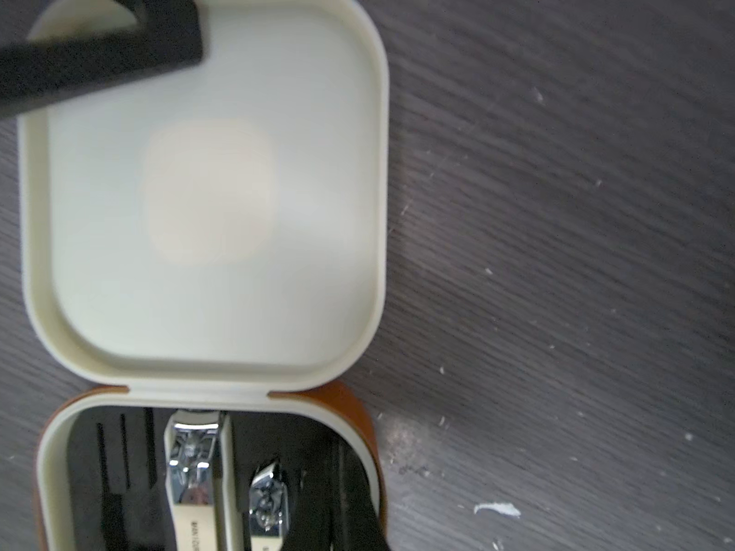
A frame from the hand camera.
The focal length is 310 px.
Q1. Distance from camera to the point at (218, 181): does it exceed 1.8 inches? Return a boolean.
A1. true

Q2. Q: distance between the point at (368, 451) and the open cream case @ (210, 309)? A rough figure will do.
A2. 2 inches

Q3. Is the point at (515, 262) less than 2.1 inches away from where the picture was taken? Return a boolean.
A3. false

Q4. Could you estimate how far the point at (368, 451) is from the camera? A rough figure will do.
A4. 4 inches

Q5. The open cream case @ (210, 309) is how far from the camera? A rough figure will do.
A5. 3 inches

